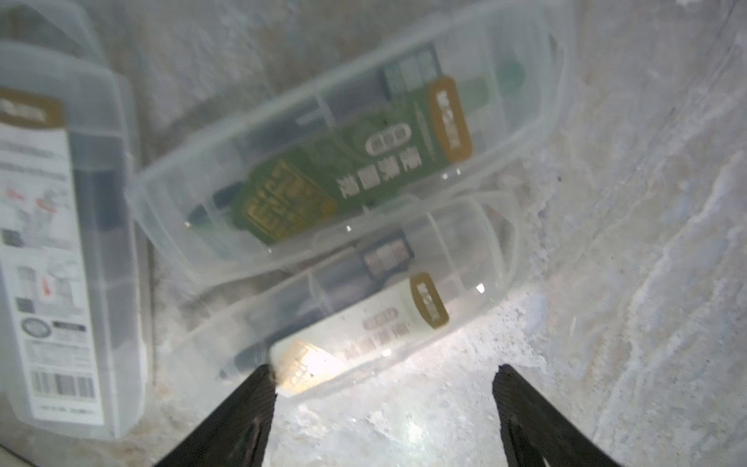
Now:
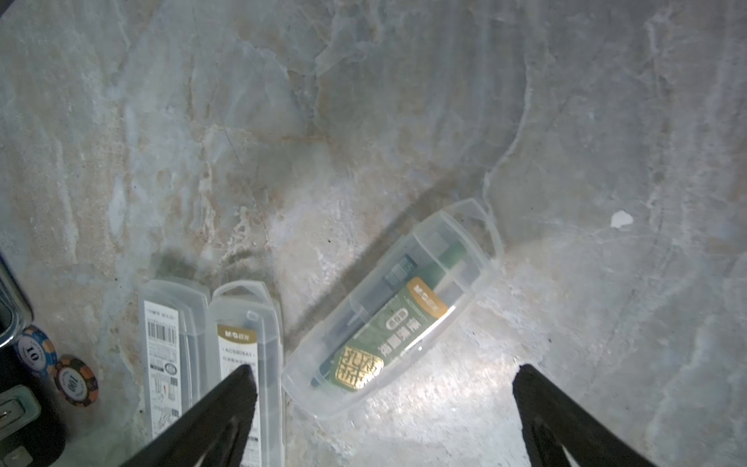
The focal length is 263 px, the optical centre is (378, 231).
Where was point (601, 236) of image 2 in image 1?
[660, 16]
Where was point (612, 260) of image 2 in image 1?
[662, 60]
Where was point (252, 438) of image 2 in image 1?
[74, 326]
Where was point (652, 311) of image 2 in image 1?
[684, 142]
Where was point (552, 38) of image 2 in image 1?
out of view
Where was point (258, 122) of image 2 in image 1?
out of view
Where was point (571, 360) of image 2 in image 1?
[578, 208]
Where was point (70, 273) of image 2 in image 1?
out of view
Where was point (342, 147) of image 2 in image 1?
out of view
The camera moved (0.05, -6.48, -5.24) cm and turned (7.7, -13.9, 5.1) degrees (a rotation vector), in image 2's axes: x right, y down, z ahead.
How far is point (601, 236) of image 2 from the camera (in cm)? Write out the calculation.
Match in image 1: (660, 16)
Lens distortion: small, but non-square pixels can throw off triangulation
Estimated depth: about 12.1 cm
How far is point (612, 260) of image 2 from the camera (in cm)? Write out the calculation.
Match in image 1: (662, 60)
Lens distortion: small, but non-square pixels can throw off triangulation
Estimated depth: about 12.2 cm
